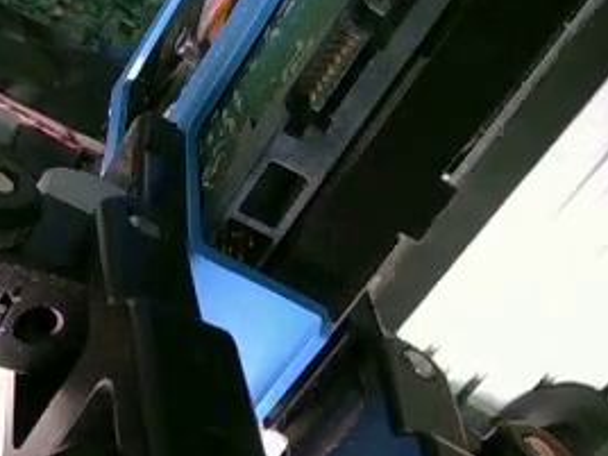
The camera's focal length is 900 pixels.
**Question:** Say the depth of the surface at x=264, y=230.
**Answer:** The estimated depth of the surface at x=264, y=230 from the camera is 5.5 inches.

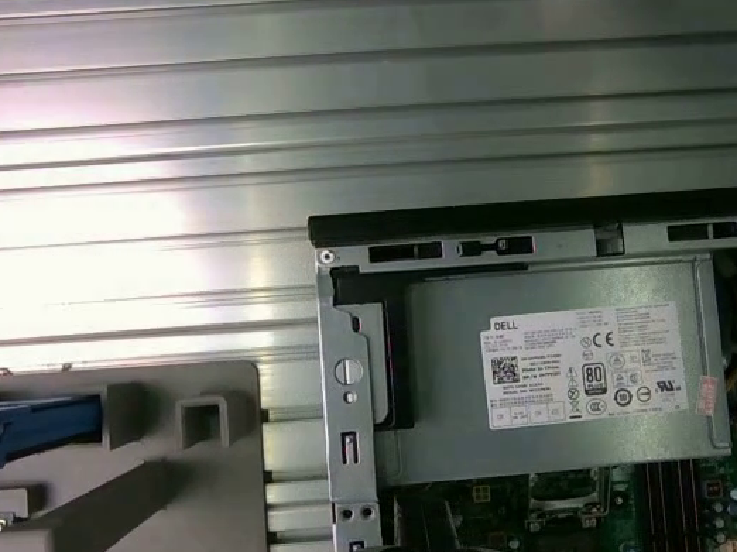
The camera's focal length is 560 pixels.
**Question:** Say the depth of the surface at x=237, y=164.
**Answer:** The estimated depth of the surface at x=237, y=164 from the camera is 15.1 inches.

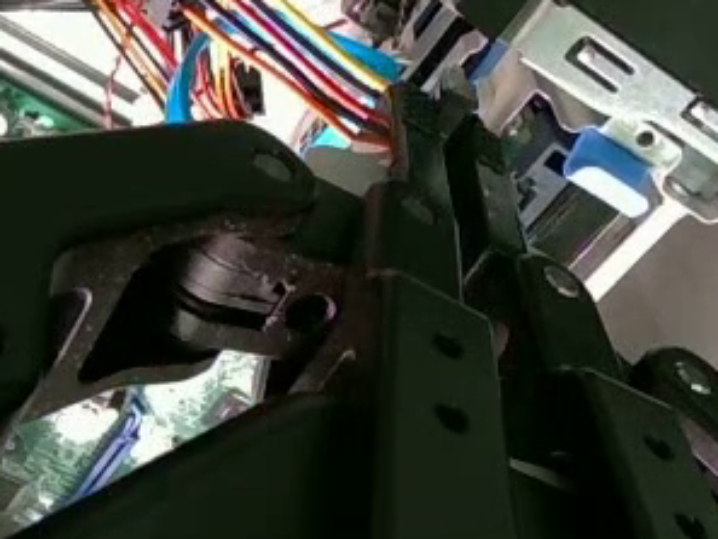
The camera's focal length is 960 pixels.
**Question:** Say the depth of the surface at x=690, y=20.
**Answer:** The estimated depth of the surface at x=690, y=20 from the camera is 6.0 inches.

